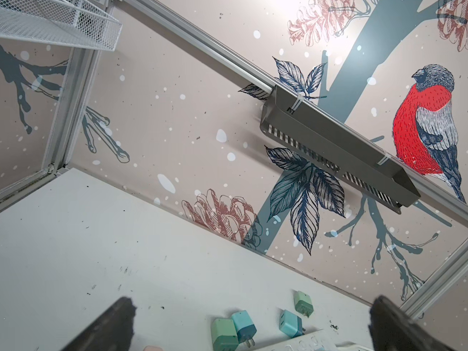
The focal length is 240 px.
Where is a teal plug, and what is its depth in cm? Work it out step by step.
Pixel: (291, 322)
Edges: (280, 318), (302, 332)
Size in the image = √((302 - 280)² + (332 - 318)²) = 26 px
Physical size ≈ 5.6 cm
Depth = focal length × physical size / size in the image = 240 × 5.6 / 26 = 51.7 cm
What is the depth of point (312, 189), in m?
0.729
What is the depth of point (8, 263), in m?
0.375
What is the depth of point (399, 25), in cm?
58.6
